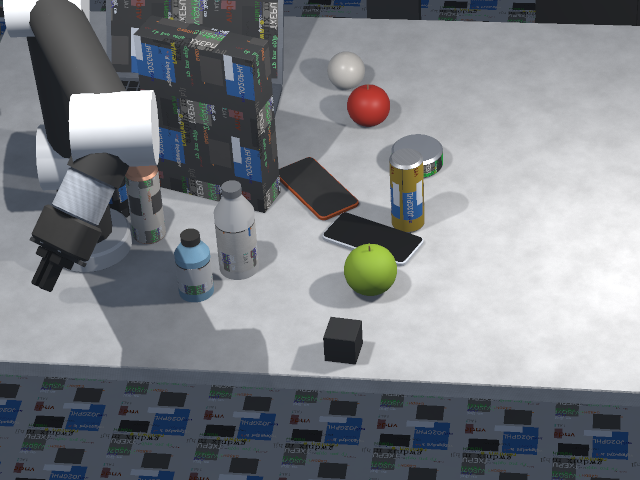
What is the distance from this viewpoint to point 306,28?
3766 millimetres

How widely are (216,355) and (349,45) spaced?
33.01 inches

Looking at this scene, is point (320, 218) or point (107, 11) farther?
point (107, 11)

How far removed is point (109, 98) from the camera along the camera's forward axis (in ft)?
9.05

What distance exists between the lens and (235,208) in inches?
124.12

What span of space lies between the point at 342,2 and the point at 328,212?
1.88 meters

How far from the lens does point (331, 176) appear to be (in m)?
3.41

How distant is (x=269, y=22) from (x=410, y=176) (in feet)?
1.70

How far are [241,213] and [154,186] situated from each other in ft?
0.55

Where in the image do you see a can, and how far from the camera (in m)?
[145, 204], 3.251 m

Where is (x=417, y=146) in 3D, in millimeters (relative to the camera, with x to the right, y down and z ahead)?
(161, -154, 3413)

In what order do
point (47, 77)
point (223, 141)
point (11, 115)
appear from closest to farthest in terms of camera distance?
1. point (47, 77)
2. point (223, 141)
3. point (11, 115)

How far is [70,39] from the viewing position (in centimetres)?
285.1

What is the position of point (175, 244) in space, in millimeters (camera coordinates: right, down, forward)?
(-231, 7, 3303)

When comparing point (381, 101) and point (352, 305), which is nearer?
point (352, 305)

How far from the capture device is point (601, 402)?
3007 mm

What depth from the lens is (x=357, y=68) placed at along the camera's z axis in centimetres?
357.1

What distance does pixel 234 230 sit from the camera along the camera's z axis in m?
3.16
